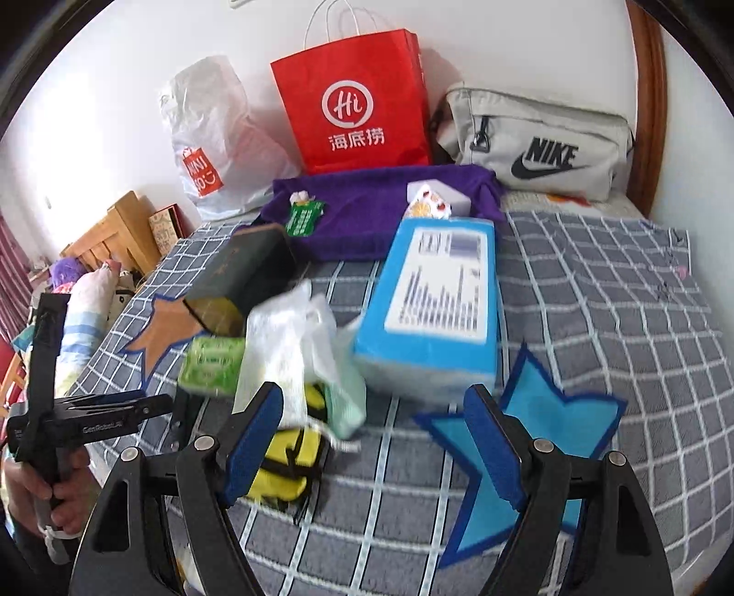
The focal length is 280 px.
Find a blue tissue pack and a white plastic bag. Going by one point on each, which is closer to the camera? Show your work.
Blue tissue pack: pixel (426, 338), depth ≈ 16.6 cm
White plastic bag: pixel (228, 162), depth ≈ 38.5 cm
Comparison: 16.6 < 38.5
Closer to the camera: blue tissue pack
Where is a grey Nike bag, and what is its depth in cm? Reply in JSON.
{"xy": [539, 146], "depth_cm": 31.7}
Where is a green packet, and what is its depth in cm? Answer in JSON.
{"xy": [210, 371], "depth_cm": 21.6}
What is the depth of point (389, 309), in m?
0.19
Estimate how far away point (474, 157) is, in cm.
37.6
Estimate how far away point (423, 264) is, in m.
0.21
